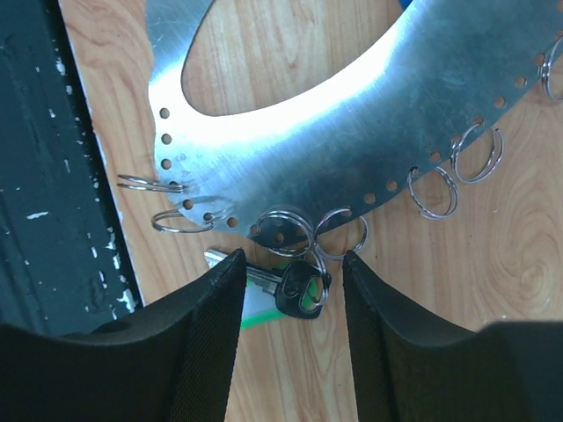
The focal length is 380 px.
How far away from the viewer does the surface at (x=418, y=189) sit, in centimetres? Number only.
14.7
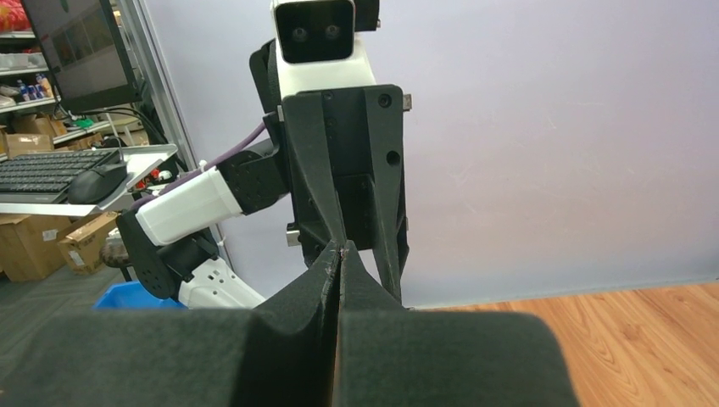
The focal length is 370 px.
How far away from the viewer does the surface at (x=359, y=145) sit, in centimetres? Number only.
21.2
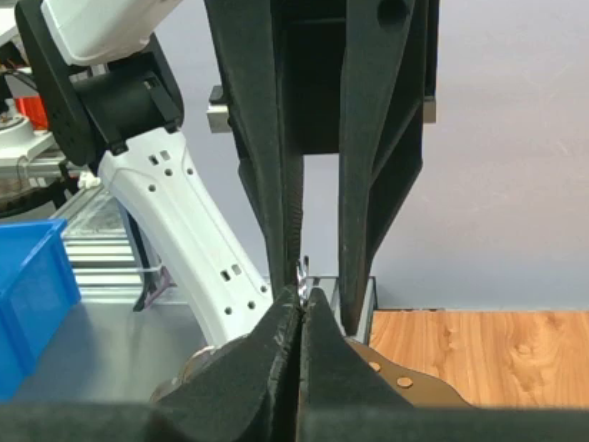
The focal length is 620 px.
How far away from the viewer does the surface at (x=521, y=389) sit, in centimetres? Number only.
59.6
